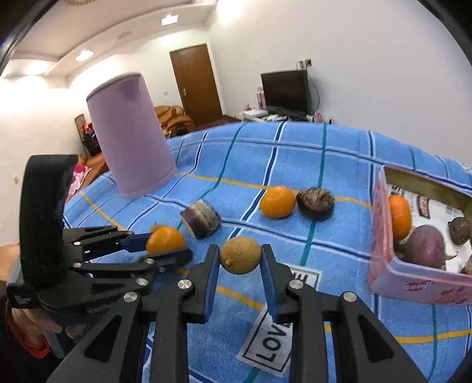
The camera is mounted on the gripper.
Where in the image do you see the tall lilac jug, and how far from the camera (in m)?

(130, 133), 0.253 metres

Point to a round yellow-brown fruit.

(240, 255)

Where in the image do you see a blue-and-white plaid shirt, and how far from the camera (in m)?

not found

